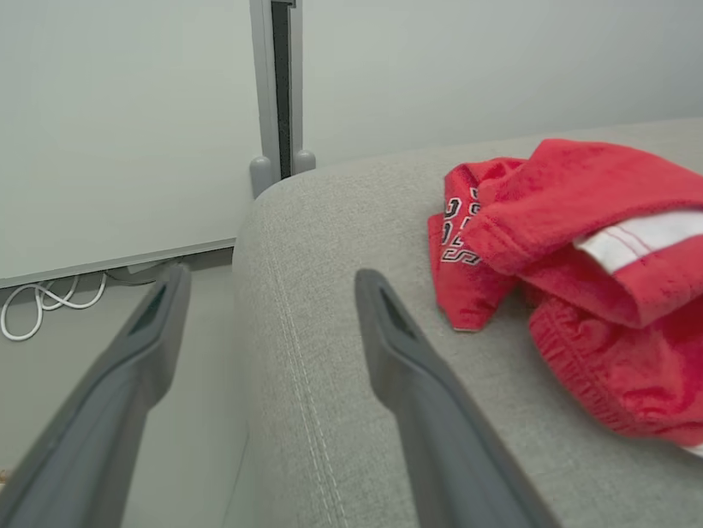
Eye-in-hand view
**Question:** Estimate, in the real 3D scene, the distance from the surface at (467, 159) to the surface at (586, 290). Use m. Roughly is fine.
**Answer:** I get 0.27 m.

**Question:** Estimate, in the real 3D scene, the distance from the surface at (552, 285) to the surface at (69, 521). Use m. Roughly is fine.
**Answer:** I get 0.21 m.

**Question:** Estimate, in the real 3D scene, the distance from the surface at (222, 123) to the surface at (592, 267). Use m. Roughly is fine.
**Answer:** I get 0.59 m.

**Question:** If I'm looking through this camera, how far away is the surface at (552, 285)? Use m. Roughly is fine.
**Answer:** 0.21 m from the camera.

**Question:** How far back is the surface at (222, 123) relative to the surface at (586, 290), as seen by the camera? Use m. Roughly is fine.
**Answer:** That's about 0.45 m.

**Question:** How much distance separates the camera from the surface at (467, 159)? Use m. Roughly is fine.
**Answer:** Depth: 0.44 m.

